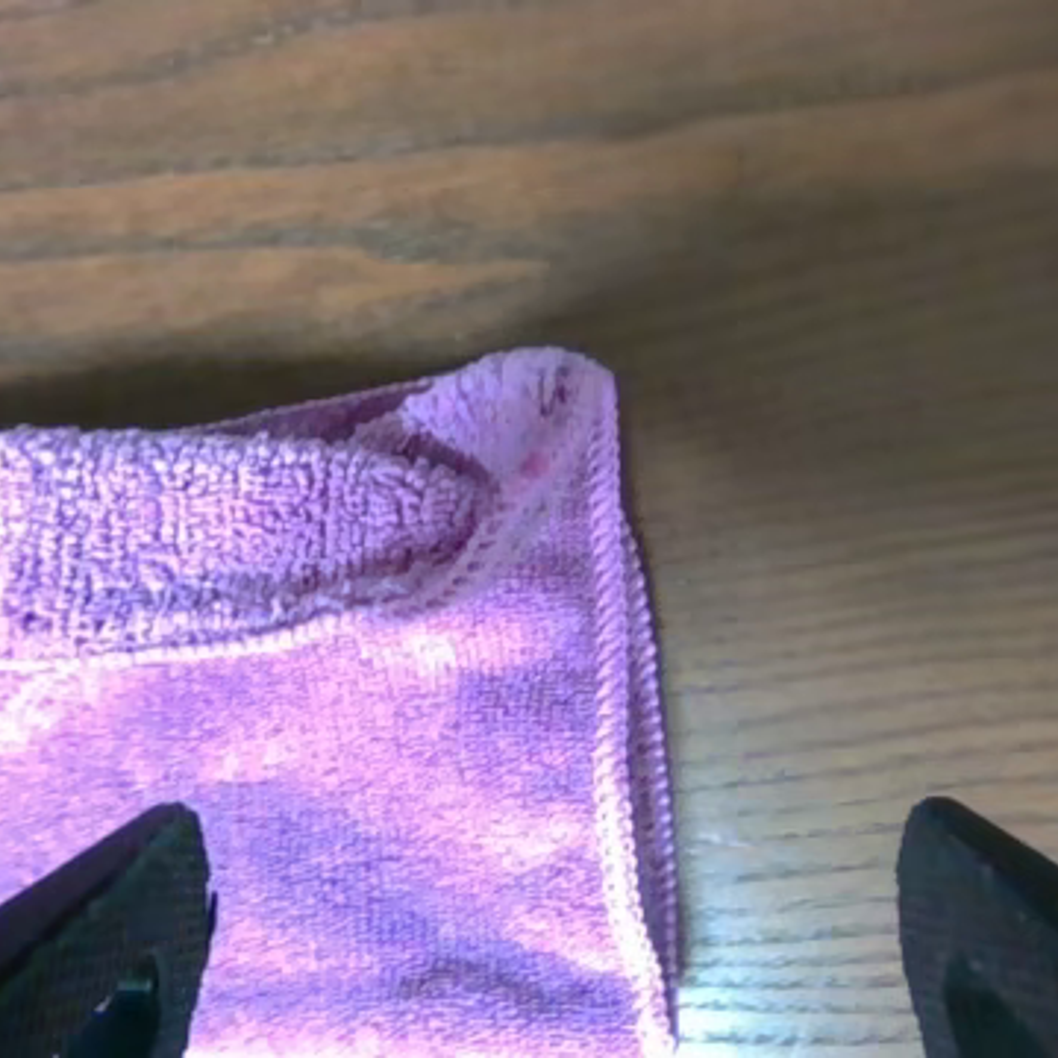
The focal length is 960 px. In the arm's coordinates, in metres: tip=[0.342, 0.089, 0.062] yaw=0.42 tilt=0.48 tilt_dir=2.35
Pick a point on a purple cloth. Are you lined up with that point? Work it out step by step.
Purple cloth: at (277, 618)
Going straight down, the gripper lands at: (613, 739)
Offset right in the picture: about -0.058 m
Offset up in the picture: about 0.020 m
Picture right, in the arm's axes = (cos(yaw), sin(yaw)) = (cos(0.42), sin(0.42)) = (0.913, 0.408)
Picture up, in the arm's axes = (-sin(yaw), cos(yaw)) = (-0.408, 0.913)
Move = offset right * picture right + offset up * picture up = -0.058 * (0.913, 0.408) + 0.020 * (-0.408, 0.913) = (-0.061, -0.005) m
Target = tip + move = (0.342, 0.089) + (-0.061, -0.005) = (0.281, 0.084) m
Distance to move = sqrt((-0.061)^2 + (-0.005)^2) = 0.061 m
Lined up (within 0.02 m)? 0.061 >= 0.02, so no
